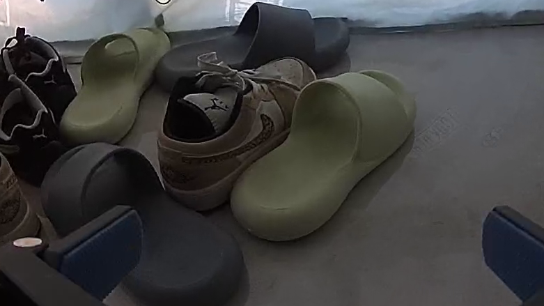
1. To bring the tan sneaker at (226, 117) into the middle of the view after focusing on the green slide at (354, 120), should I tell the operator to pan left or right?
left
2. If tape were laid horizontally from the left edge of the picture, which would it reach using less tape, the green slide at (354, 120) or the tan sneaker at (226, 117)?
the tan sneaker
